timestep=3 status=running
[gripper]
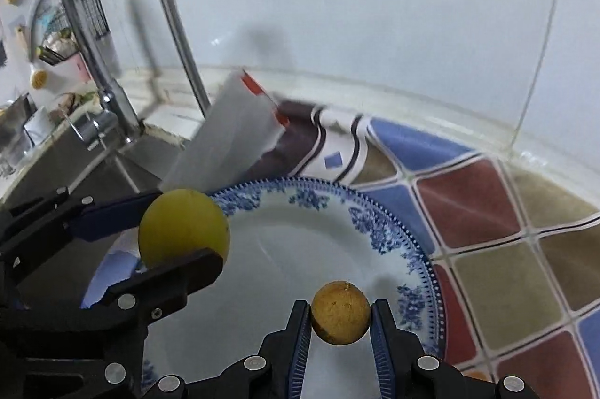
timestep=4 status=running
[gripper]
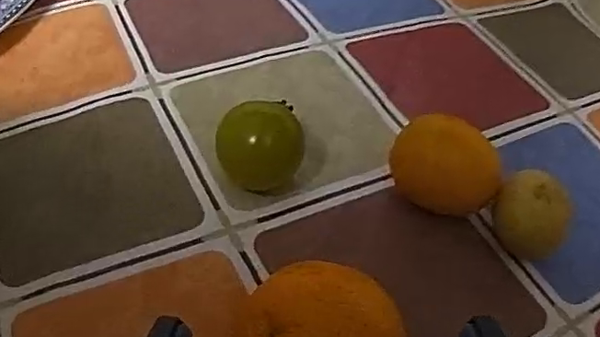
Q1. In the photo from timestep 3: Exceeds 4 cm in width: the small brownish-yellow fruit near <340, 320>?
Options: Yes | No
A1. No

